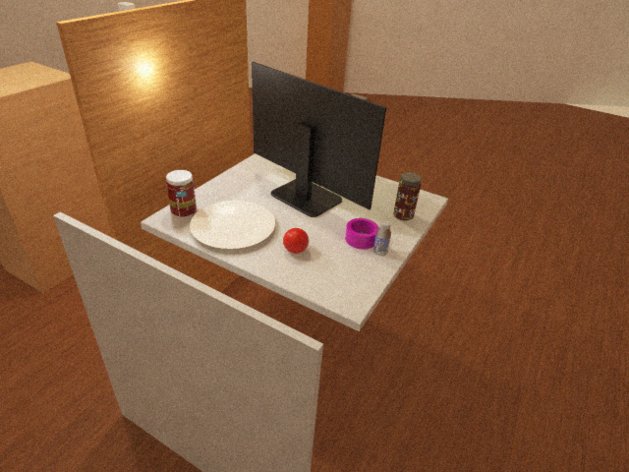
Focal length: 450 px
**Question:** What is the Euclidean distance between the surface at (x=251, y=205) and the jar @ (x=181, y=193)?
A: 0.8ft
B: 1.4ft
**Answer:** A

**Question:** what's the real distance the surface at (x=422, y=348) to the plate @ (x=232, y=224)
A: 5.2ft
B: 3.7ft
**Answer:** B

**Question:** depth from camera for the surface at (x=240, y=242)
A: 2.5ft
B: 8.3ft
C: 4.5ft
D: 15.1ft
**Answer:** C

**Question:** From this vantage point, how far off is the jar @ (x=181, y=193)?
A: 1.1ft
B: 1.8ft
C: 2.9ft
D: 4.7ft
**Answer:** D

